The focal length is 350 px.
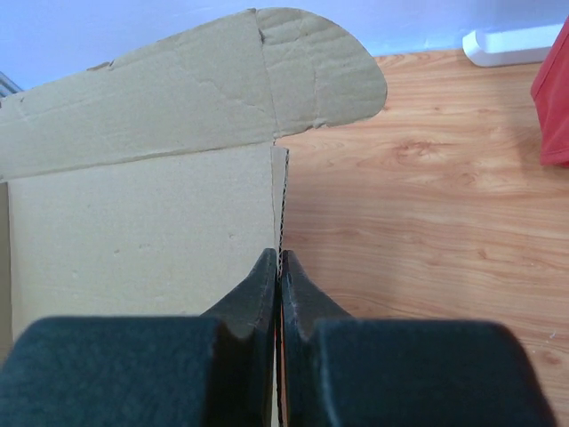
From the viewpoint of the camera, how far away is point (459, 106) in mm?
363

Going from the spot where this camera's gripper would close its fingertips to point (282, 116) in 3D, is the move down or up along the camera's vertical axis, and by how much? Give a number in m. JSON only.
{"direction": "up", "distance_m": 0.065}

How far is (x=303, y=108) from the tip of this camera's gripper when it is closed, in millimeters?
71

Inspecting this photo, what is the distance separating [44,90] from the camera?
219 millimetres

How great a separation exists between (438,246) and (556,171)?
0.123 metres

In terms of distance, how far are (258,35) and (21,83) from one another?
0.764 m

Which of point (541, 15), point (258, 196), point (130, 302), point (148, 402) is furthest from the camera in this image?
point (541, 15)

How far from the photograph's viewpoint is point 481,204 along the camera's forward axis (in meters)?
0.304

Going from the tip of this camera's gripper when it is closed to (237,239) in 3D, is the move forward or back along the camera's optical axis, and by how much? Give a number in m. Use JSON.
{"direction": "forward", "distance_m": 0.025}

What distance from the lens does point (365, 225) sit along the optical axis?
329 millimetres

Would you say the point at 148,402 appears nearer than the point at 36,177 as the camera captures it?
Yes

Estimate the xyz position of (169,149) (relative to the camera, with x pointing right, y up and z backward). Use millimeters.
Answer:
(-63, 35, -192)

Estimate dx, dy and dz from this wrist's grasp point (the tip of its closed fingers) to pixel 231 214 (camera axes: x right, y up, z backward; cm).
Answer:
(-1.9, 1.8, -2.7)

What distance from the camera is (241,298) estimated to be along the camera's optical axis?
0.300ft

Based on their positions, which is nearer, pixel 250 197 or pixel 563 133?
pixel 250 197

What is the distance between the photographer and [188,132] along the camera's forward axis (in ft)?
0.596

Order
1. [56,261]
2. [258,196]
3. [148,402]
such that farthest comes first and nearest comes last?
[56,261]
[258,196]
[148,402]

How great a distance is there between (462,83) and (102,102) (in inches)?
14.12

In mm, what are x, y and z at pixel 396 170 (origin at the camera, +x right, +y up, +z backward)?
(115, 41, -348)

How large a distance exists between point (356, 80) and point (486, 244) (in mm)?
206

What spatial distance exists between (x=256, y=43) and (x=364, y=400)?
0.158m

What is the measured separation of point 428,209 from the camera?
317 millimetres

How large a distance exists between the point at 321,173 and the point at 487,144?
164 millimetres

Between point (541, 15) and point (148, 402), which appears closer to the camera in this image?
point (148, 402)

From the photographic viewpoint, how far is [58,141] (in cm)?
23.2

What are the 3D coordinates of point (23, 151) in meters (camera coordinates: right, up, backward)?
(-0.190, 0.044, -0.252)

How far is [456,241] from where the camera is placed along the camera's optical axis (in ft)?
0.969
